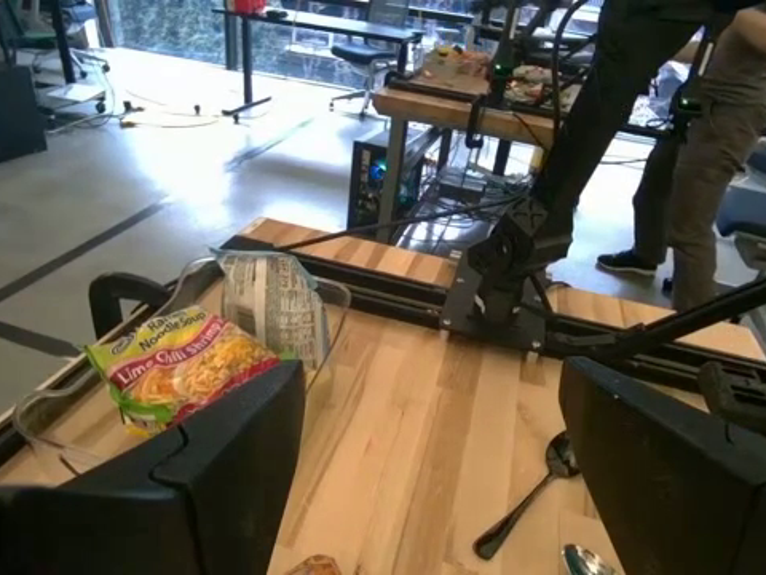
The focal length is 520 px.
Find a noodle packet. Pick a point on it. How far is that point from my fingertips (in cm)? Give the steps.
Where the fingertips would meet: pixel (441, 383), depth ≈ 11.0 cm
Noodle packet: pixel (187, 358), depth ≈ 41.5 cm
Ahead = object depth − fingertip depth = 41.5 − 11.0 = 30.5 cm
Right of the fingertips ≈ -17.6 cm
Down from the fingertips ≈ 3.4 cm
Total distance = √(ahead² + right² + down²) = √(30.5² + (-17.6)² + 3.4²) = 35.4 cm
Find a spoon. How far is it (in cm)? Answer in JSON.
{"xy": [562, 468], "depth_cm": 47.5}
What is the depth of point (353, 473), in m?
0.45
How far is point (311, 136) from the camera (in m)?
4.21
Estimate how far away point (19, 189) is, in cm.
282.5
